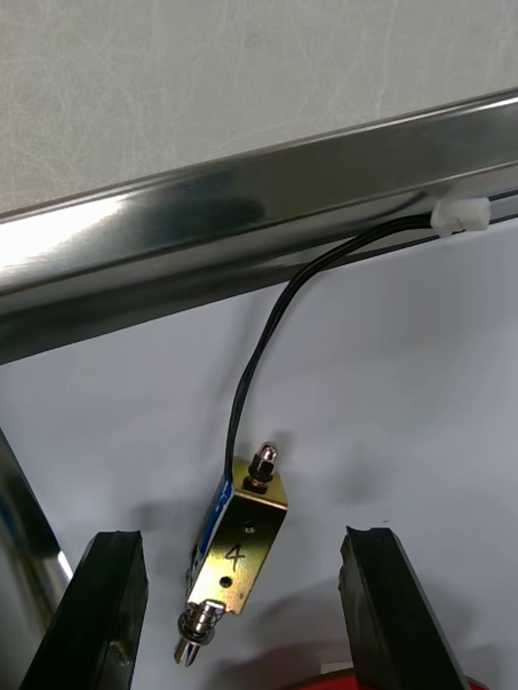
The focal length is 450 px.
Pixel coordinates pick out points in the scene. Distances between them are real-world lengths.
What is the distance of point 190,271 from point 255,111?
39 millimetres

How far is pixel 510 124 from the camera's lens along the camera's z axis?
74 millimetres

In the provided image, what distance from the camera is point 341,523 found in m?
0.12

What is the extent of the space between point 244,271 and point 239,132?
1.22 inches

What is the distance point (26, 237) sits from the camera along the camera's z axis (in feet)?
0.23

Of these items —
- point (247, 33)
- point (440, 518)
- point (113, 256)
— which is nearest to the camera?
point (113, 256)

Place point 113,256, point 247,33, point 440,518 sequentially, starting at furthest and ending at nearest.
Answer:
point 440,518 → point 247,33 → point 113,256

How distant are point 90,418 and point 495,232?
104 millimetres

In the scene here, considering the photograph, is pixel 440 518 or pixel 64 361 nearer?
pixel 64 361

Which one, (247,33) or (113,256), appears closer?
(113,256)

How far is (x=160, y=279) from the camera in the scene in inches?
3.59

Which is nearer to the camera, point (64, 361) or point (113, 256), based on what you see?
point (113, 256)

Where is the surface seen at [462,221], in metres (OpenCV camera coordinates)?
(0.037, -0.022, 0.081)

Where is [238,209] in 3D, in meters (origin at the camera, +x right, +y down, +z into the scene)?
(-0.003, -0.022, 0.072)

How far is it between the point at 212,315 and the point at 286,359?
20 mm

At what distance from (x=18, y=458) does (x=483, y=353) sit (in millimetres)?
114

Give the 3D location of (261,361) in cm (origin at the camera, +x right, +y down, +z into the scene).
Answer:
(0.0, 0.4, 10.6)

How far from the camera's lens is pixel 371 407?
112 millimetres

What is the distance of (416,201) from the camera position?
8.1cm

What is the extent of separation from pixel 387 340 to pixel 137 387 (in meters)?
0.06

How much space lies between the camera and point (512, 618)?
13.3 centimetres

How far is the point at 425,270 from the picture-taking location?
0.11m

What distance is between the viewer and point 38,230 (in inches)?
2.70
